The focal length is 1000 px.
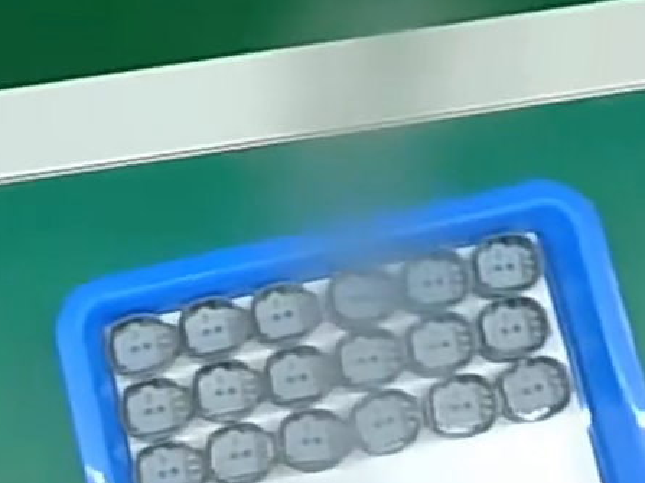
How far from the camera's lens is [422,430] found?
0.402 meters

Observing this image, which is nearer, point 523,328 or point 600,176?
point 523,328

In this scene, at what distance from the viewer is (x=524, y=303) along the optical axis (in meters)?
0.416

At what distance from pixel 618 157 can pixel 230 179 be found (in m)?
0.234

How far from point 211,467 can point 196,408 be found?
0.080 ft

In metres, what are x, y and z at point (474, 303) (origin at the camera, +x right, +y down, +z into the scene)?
(0.060, 0.026, 0.413)

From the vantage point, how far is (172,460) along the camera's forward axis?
388 mm

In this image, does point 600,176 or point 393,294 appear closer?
point 393,294

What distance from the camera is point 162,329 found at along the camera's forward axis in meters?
0.400

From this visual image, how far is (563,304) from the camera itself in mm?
419

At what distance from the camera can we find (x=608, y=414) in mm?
407

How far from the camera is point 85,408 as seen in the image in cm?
37.9

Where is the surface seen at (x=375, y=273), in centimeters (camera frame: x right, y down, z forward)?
(2.1, 1.4, 41.3)

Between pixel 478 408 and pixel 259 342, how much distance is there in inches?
3.62

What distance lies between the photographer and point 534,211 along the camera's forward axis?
1.345 feet

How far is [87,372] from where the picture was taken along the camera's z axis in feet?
1.256

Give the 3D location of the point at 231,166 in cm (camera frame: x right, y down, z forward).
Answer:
(-5.9, -4.7, 64.9)

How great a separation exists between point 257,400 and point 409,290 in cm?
7.6

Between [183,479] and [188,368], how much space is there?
45 millimetres

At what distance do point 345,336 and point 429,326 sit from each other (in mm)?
34
